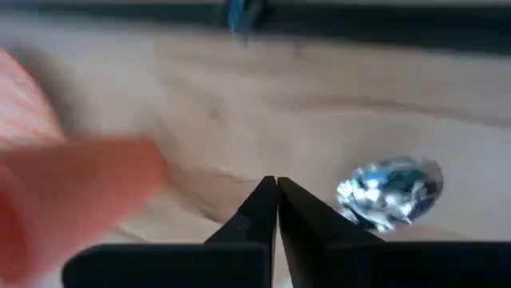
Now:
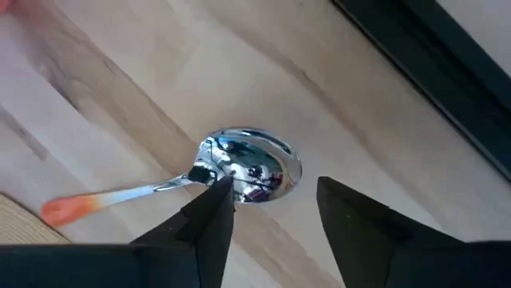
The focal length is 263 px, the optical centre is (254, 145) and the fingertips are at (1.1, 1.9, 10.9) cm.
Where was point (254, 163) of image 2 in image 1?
[406, 183]
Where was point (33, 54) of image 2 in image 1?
[185, 203]
